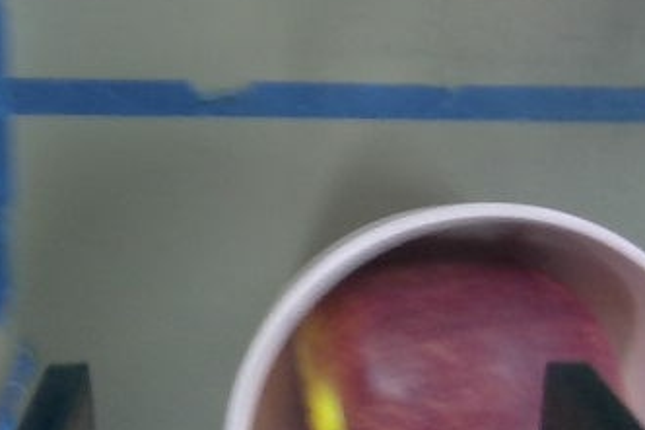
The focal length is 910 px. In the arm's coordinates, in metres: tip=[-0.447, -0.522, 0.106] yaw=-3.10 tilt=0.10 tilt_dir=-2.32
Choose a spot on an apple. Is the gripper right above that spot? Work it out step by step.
Apple: at (459, 411)
Spot straight below the gripper: (281, 300)
Offset right in the picture ≈ 0.036 m
Offset up in the picture ≈ -0.019 m
Picture right, in the arm's axes = (cos(yaw), sin(yaw)) = (cos(-3.10), sin(-3.10)) = (-0.999, -0.042)
Picture up, in the arm's axes = (-sin(yaw), cos(yaw)) = (0.042, -0.999)
Move = offset right × picture right + offset up × picture up = 0.036 × (-0.999, -0.042) + (-0.019) × (0.042, -0.999) = (-0.037, 0.017) m
Goal = tip + move = (-0.447, -0.522) + (-0.037, 0.017) = (-0.484, -0.505) m
Length of the move = √((-0.037)² + 0.017²) = 0.041 m
Lined up (within 0.02 m)? 0.041 ≥ 0.02, so no
